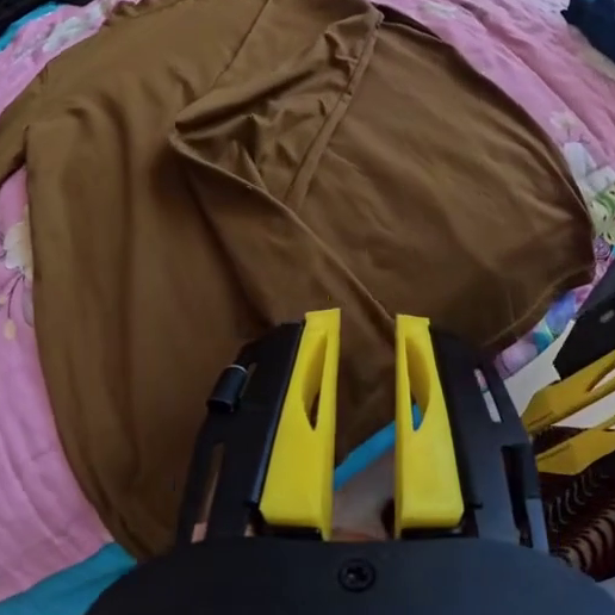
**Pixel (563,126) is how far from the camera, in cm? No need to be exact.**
27

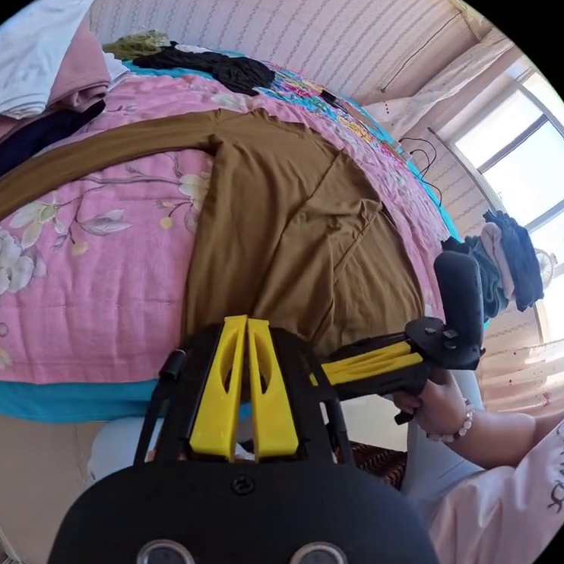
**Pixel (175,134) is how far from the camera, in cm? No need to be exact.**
30

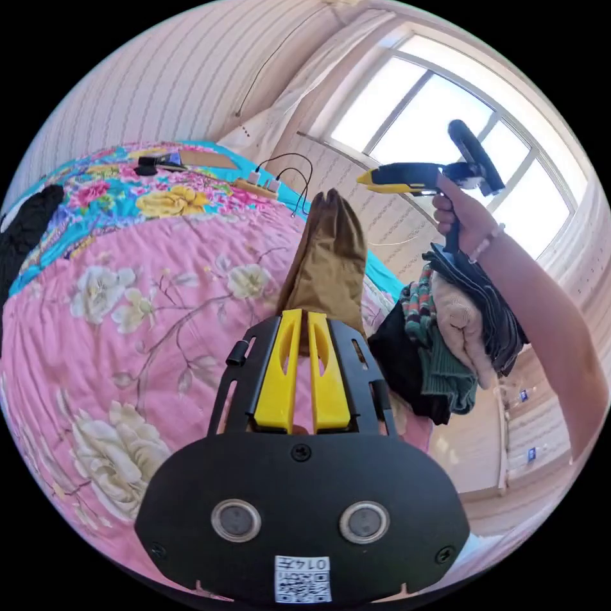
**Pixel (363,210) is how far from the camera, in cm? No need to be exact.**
130

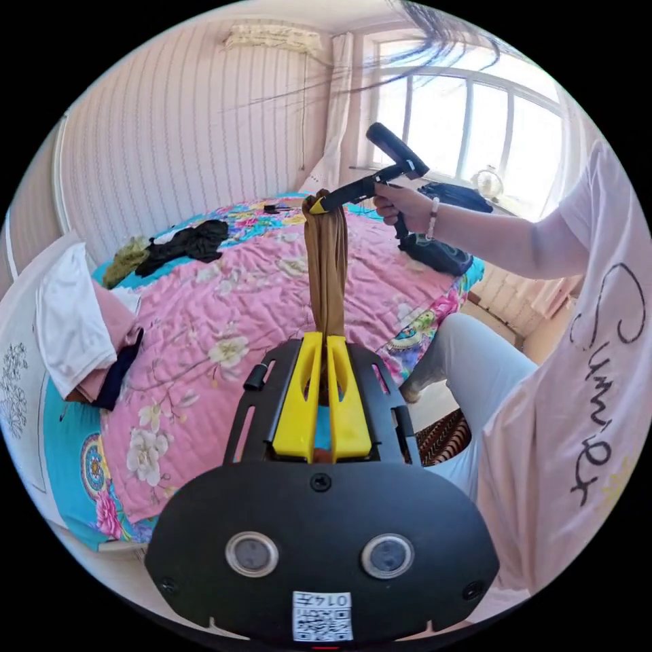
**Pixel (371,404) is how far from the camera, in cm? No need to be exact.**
8

